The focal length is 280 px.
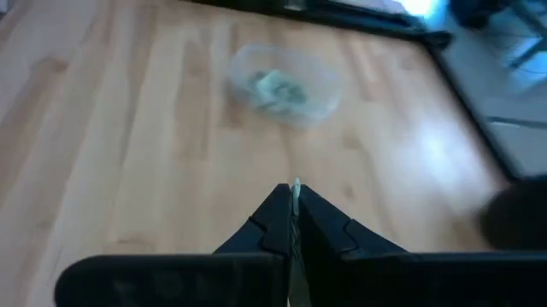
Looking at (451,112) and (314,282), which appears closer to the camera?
(314,282)

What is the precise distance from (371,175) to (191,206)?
0.227 metres

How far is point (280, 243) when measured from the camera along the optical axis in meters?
0.064

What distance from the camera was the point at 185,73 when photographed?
38.5cm

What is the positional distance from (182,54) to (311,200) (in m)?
0.381

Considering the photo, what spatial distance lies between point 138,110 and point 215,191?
140mm

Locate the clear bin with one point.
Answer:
(282, 85)

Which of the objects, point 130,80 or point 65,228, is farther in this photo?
point 130,80

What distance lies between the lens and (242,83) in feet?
1.302

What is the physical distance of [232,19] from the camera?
1.602ft

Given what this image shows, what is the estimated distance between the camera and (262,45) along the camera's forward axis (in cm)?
46.5

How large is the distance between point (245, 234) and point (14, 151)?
0.320m

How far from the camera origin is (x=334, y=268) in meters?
0.066

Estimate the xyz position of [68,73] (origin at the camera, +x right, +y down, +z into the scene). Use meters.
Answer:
(-0.249, -0.097, 0.338)

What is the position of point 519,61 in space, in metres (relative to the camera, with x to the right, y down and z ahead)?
(2.403, -0.887, 2.694)

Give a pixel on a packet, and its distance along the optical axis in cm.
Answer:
(297, 198), 9.5 cm

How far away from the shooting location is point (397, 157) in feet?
1.292

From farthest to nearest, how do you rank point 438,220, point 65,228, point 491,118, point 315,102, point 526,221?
1. point 491,118
2. point 315,102
3. point 438,220
4. point 526,221
5. point 65,228

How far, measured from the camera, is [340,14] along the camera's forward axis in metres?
0.559
